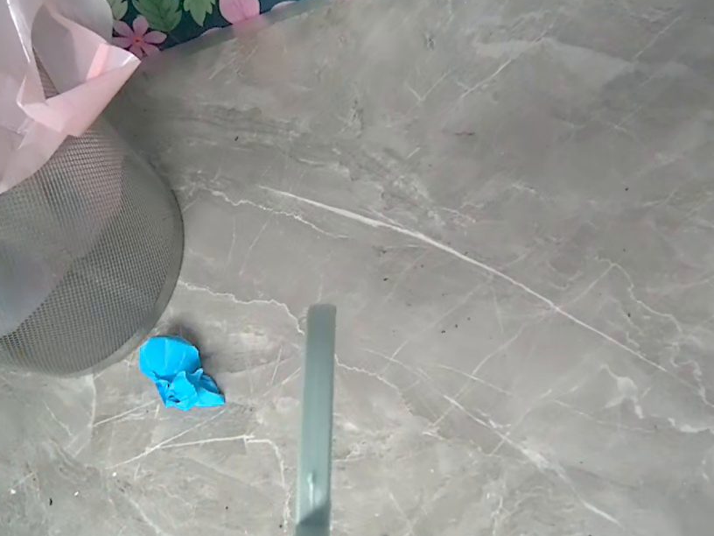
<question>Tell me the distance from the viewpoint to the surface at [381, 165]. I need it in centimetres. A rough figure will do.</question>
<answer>~51 centimetres</answer>
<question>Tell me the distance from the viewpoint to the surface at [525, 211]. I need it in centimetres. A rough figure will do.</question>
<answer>~46 centimetres</answer>
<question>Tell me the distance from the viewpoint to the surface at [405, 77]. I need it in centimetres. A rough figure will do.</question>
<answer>~53 centimetres</answer>
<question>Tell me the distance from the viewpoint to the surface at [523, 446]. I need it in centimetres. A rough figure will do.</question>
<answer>~41 centimetres</answer>
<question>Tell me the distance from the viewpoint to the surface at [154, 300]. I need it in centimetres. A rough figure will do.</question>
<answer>~51 centimetres</answer>
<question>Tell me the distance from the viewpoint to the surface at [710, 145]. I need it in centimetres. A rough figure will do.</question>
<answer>~45 centimetres</answer>
